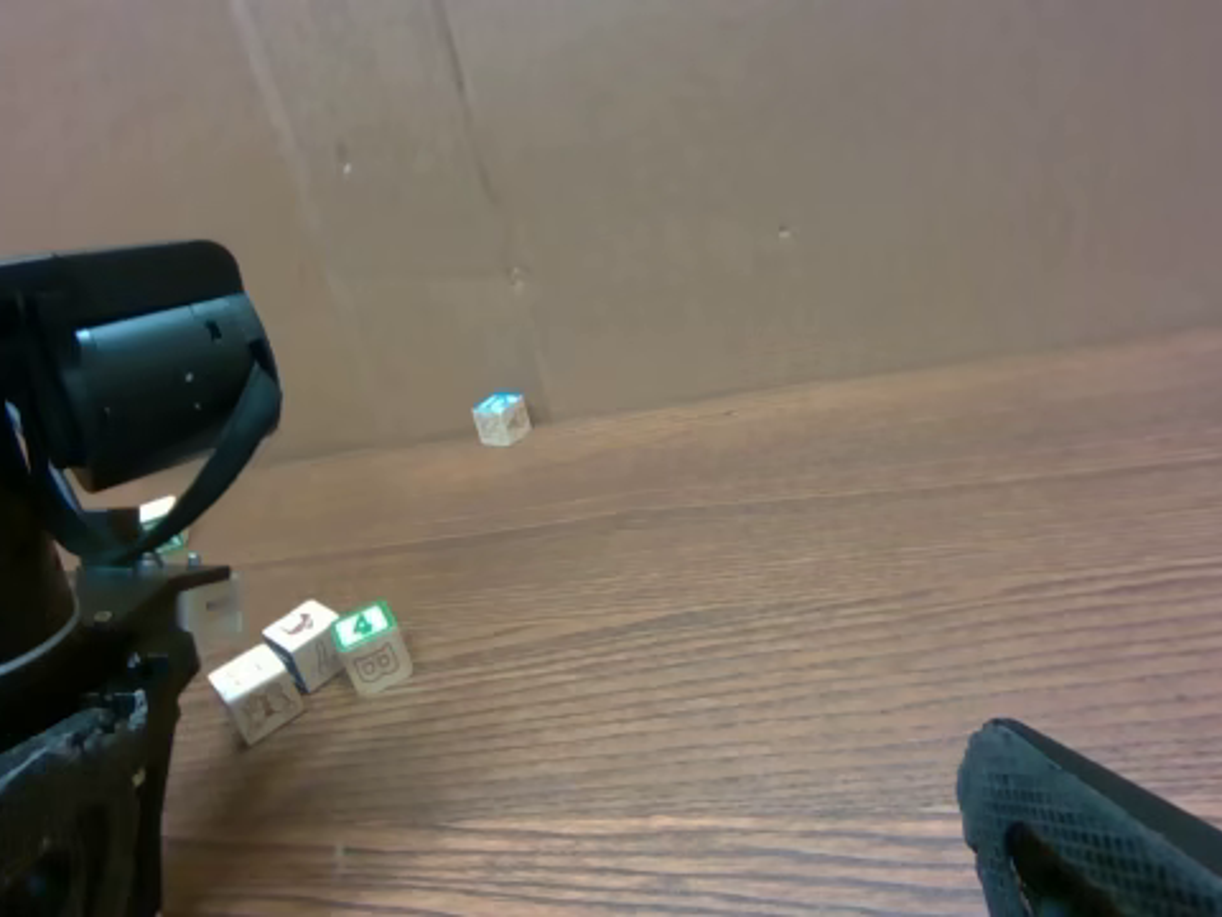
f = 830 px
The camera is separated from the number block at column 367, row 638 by 40 cm.
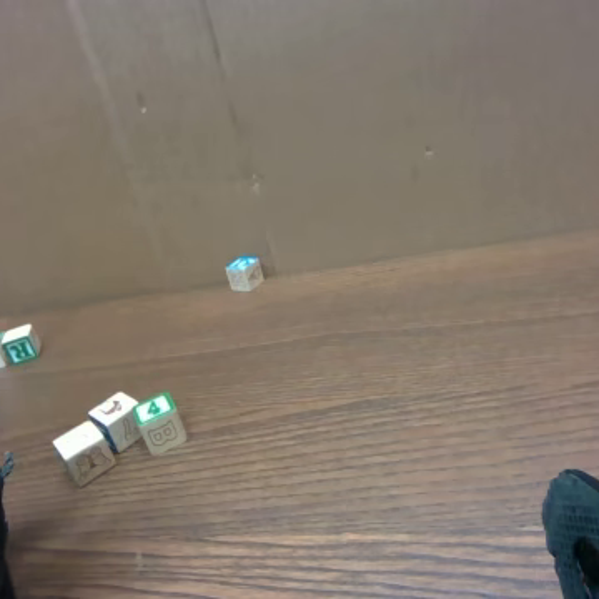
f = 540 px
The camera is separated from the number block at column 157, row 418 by 39 cm.
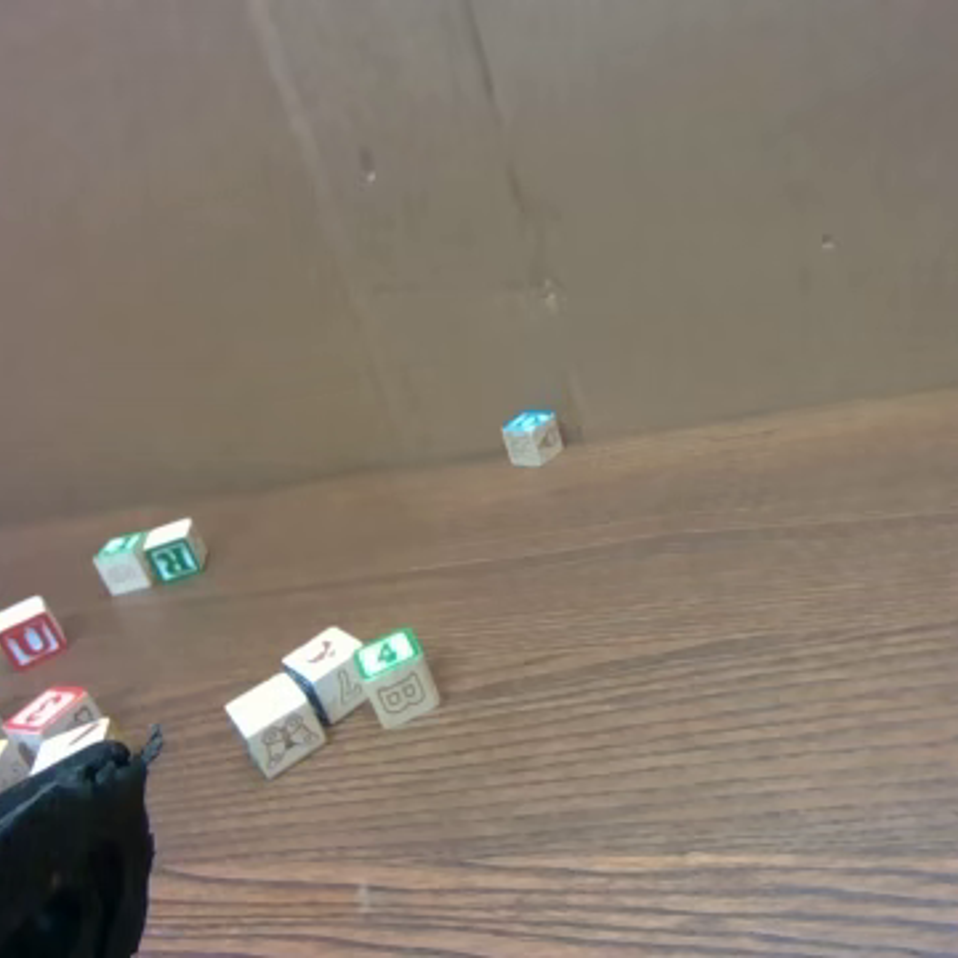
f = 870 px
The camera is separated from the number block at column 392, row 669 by 39 cm.
